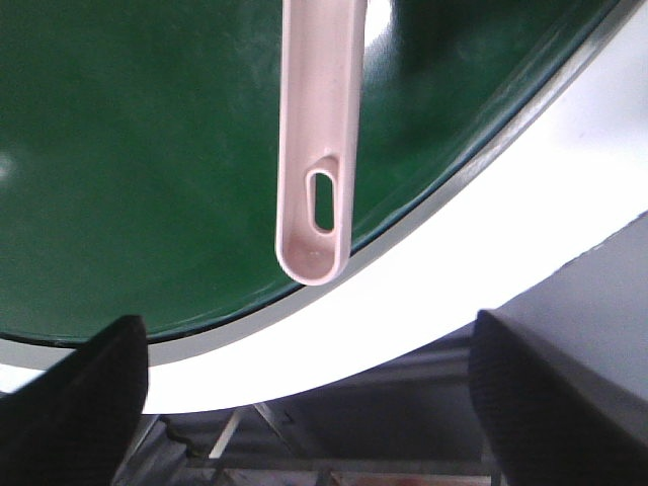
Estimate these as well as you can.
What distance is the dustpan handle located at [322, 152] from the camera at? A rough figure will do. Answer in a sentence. The dustpan handle located at [322, 152] lies at roughly 20 centimetres from the camera.
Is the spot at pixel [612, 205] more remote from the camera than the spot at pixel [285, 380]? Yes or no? No
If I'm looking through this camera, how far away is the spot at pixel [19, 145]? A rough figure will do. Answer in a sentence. The distance between the lens and the spot at pixel [19, 145] is 41 centimetres.
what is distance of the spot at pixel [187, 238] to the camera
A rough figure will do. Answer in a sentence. The spot at pixel [187, 238] is at a depth of 39 centimetres.
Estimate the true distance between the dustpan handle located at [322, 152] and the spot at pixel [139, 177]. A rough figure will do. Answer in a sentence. The vector from the dustpan handle located at [322, 152] to the spot at pixel [139, 177] has a length of 21 centimetres.
